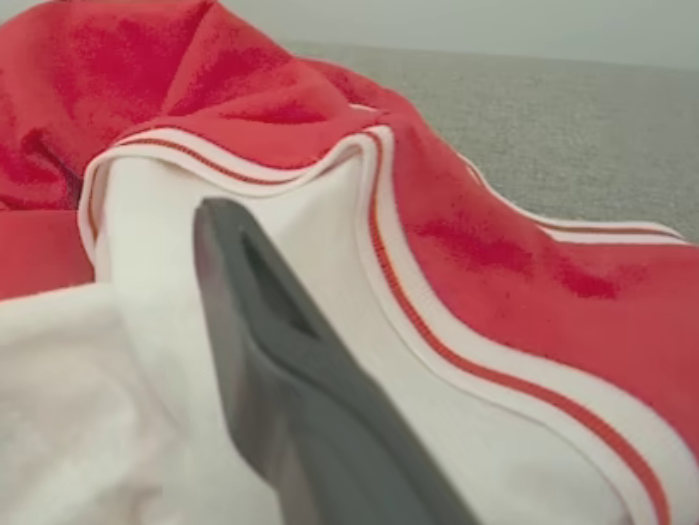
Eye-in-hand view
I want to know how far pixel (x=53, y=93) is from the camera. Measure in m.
Depth: 0.224m.
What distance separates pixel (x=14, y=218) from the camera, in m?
It's 0.194m away.
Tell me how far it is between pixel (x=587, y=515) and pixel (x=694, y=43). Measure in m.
I get 0.459m.
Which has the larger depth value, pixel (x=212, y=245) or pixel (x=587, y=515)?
That would be pixel (x=587, y=515).
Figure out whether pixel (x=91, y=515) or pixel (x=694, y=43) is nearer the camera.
I'd say pixel (x=91, y=515).
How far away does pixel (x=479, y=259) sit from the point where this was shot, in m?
It's roughly 0.209m from the lens.
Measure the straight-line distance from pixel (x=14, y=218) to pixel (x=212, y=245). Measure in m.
Best guess: 0.110m.
